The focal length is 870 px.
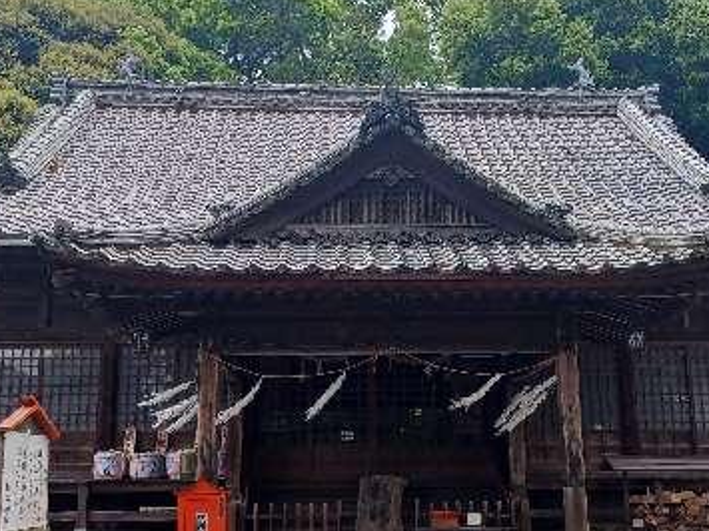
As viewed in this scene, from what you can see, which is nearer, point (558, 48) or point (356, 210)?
point (356, 210)

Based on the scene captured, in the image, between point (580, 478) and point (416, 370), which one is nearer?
point (580, 478)

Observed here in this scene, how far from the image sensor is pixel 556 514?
12.6 meters

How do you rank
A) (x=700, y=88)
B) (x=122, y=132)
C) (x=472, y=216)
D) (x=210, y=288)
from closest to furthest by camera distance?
(x=210, y=288) < (x=472, y=216) < (x=122, y=132) < (x=700, y=88)

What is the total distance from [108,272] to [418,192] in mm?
5516

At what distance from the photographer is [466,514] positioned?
42.3 ft

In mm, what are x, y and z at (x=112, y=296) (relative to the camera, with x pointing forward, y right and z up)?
(11453, -3146, -407)

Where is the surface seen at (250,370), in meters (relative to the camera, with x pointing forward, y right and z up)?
(13.42, -1.59, -1.62)

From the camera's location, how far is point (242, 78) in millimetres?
43923

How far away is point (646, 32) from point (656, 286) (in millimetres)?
23639

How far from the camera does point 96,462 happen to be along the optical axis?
43.4 ft

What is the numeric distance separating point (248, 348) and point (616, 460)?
6005mm

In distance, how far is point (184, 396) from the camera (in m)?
13.9

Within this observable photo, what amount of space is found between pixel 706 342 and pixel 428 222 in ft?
17.1

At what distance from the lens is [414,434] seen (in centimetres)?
1501

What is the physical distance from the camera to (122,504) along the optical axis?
1362 centimetres

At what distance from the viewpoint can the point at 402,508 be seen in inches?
565

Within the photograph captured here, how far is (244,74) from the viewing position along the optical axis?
4462 centimetres

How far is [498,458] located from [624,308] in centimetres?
406

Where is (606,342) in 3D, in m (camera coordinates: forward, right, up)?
(13.63, 4.01, -1.22)

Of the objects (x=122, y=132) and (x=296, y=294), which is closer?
(x=296, y=294)

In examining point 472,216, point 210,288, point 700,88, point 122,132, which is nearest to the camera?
point 210,288

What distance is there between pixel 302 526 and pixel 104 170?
846 centimetres
